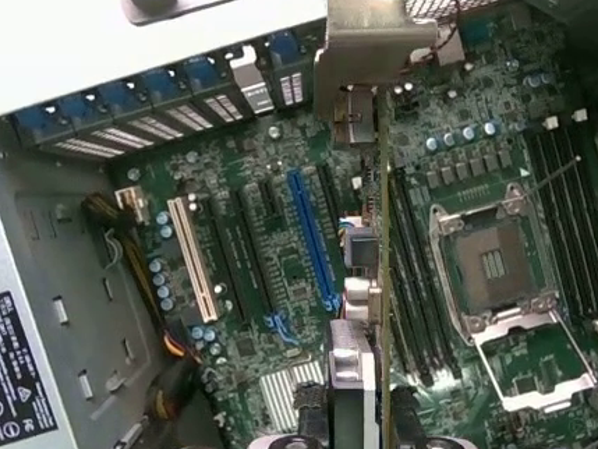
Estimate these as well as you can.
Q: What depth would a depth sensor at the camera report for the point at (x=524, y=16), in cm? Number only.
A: 34.8
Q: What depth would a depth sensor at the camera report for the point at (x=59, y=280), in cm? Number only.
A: 27.5
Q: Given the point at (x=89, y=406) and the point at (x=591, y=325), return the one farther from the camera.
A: point at (x=591, y=325)
